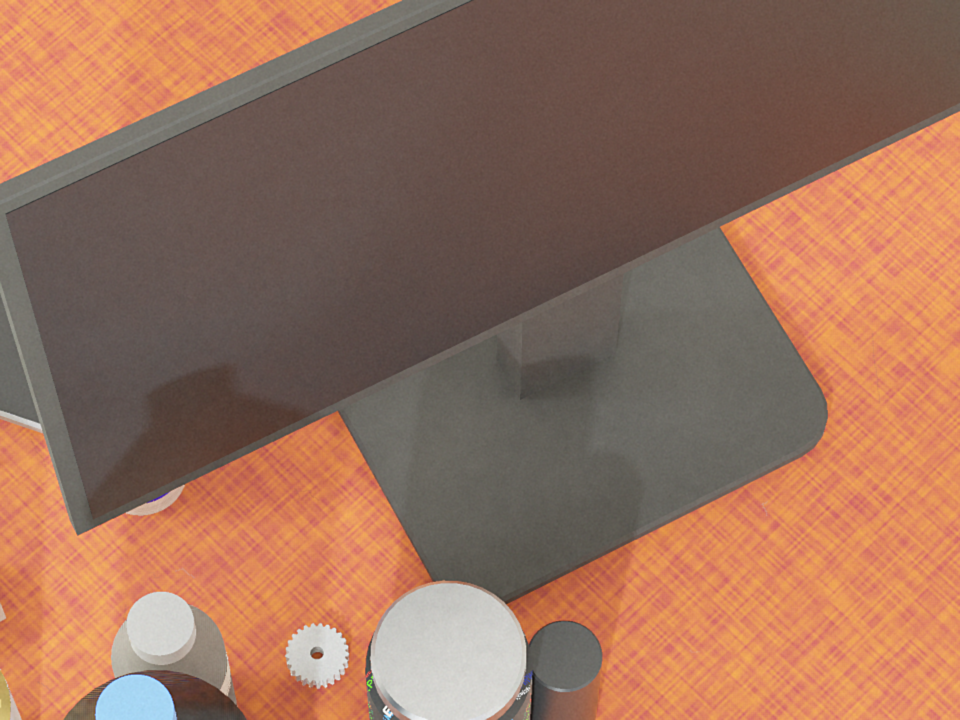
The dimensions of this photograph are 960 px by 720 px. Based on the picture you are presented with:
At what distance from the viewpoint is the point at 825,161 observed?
1.55 meters

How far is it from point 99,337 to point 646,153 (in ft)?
0.88

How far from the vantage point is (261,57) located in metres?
1.74

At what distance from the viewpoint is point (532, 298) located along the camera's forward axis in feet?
4.98

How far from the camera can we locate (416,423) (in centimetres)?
164.2

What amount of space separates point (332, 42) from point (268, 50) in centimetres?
52.1

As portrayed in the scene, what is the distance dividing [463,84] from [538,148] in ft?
0.30

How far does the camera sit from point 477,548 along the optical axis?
1.61 m

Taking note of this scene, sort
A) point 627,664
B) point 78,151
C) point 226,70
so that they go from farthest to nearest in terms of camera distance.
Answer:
point 226,70
point 627,664
point 78,151

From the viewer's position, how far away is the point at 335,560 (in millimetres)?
1622

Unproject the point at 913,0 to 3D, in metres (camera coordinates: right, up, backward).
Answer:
(0.191, 0.158, -1.444)

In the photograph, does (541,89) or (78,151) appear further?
(541,89)

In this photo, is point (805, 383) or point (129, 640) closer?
point (129, 640)

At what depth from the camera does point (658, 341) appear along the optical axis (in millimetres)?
1661

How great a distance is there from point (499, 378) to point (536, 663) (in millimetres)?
191

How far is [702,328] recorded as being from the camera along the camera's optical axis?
166.4 centimetres

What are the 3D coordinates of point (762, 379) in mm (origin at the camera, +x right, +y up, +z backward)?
(142, -10, -1652)
